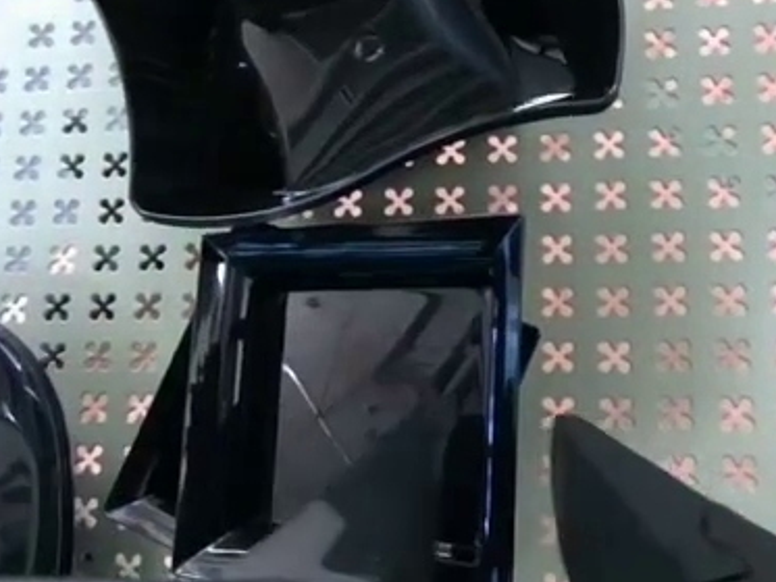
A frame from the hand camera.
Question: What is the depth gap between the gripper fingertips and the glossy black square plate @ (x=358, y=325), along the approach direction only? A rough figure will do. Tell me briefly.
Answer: About 2 cm, forward only.

